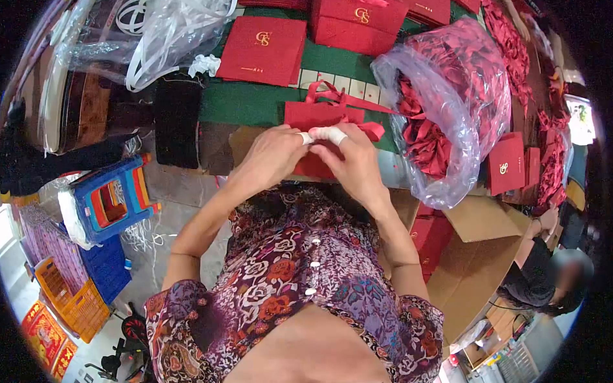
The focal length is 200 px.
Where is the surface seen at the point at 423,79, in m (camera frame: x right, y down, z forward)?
(0.186, -0.174, 0.237)

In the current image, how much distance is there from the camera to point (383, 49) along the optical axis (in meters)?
0.273

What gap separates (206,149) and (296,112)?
20.2 cm

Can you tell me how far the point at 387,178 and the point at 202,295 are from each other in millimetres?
394

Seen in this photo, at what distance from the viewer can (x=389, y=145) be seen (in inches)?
14.71

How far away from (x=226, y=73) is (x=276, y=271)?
1.131 ft

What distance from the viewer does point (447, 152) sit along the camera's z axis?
0.316 metres

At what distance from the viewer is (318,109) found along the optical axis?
1.067 feet

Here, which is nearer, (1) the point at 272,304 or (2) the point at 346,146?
(1) the point at 272,304

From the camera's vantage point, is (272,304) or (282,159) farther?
(282,159)

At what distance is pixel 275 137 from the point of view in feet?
0.853

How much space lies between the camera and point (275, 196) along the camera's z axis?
46.5cm

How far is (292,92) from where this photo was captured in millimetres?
335

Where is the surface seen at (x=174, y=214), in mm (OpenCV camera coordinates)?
(-781, 139, 990)

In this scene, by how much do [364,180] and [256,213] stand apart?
0.959 ft

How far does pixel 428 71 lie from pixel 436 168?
188 millimetres

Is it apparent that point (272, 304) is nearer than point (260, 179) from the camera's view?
Yes

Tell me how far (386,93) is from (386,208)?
0.713 feet

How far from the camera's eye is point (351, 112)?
32.9 cm

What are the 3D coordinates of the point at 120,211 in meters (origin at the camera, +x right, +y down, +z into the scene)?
(-1.120, 0.126, 0.806)

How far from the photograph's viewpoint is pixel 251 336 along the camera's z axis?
156 millimetres
